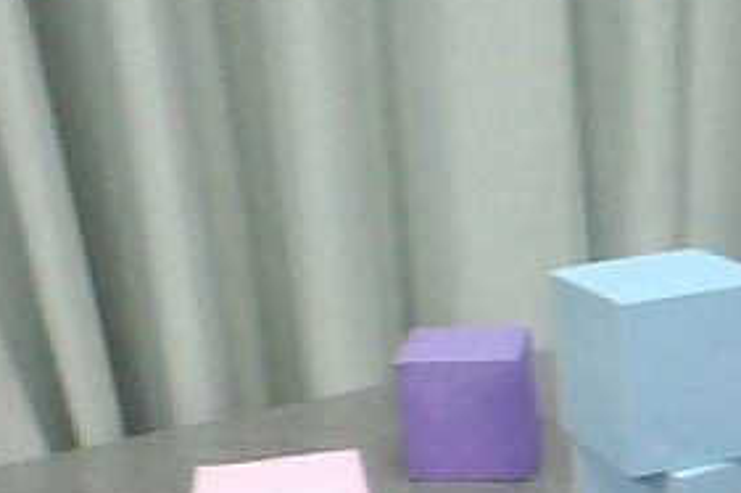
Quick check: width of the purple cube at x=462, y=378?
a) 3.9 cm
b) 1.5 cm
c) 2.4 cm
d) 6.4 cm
d
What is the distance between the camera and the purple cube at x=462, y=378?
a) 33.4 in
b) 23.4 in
b
